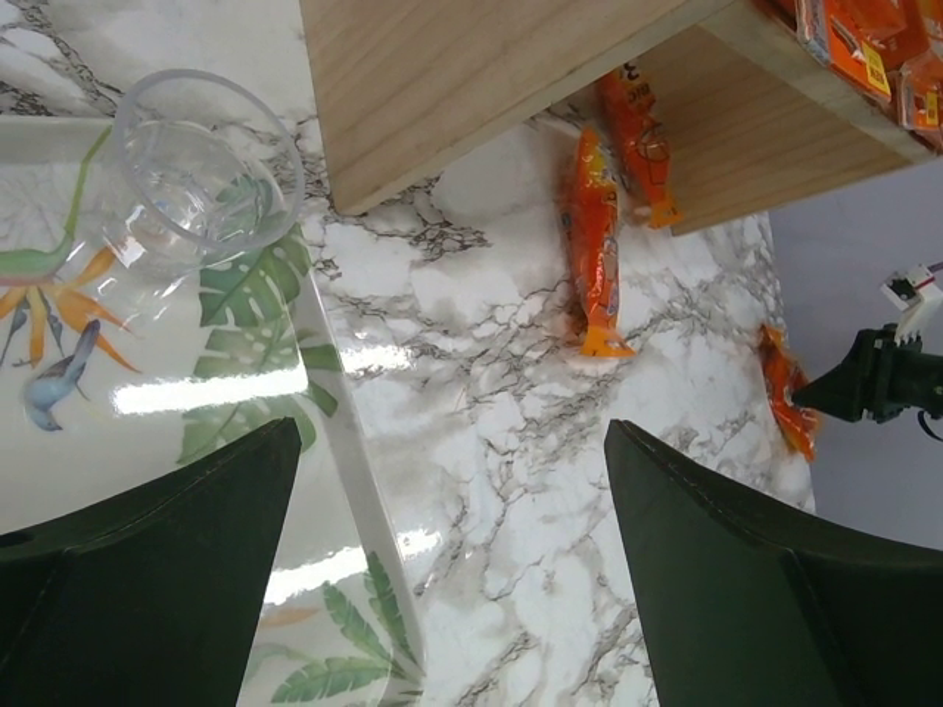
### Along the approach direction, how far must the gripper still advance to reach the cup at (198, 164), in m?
0.140 metres

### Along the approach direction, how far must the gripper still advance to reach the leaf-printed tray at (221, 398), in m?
0.070 metres

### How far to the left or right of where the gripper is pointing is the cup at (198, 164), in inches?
Left 4.4 inches

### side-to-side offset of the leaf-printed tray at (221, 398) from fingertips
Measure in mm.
Left 107 millimetres

